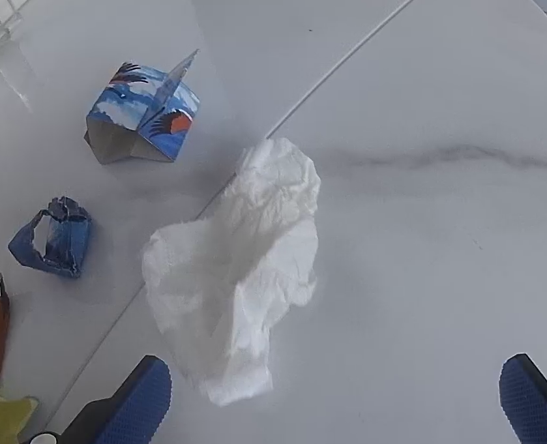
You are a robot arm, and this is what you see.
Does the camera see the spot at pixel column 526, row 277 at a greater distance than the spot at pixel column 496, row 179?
no

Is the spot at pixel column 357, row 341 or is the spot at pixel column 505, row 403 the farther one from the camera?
For the spot at pixel column 357, row 341 versus the spot at pixel column 505, row 403, the deeper object is the spot at pixel column 357, row 341.

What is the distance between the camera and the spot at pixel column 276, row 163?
From where the picture was taken, the spot at pixel column 276, row 163 is about 16.8 cm away.

